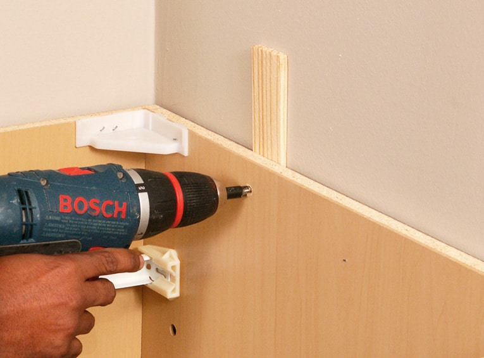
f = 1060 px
The depth at the drill air vent is 804 mm.
Along the camera's viewing axis, the white plastic clip at (x=133, y=132) is 1008 mm out.
From the viewpoint of this photo, the wooden shim is 864 mm away.
